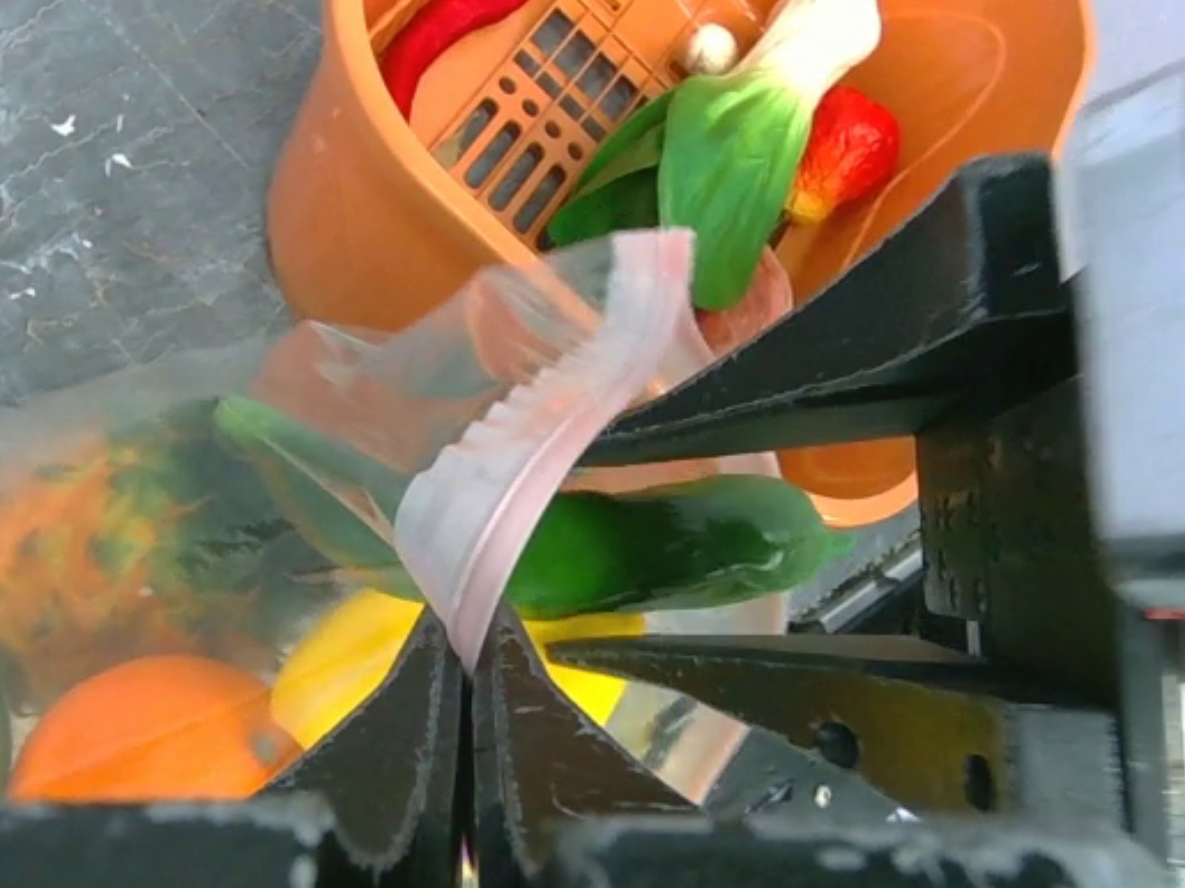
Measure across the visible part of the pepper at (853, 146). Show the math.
True size ≈ 6.2 cm
Opposite edges: (834, 210), (868, 98)
Size in pixels = sqrt((868 - 834)^2 + (210 - 98)^2) = 117 px
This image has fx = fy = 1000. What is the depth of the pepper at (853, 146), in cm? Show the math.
Distance from the camera = focal length * true size / size in pixels = 1000 * 6.2 / 117 = 53.0 cm
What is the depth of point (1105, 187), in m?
0.073
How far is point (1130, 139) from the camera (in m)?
0.072
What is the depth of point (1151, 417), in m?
0.071
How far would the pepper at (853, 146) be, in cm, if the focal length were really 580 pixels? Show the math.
Distance from the camera = focal length * true size / size in pixels = 580 * 6.2 / 117 = 30.7 cm
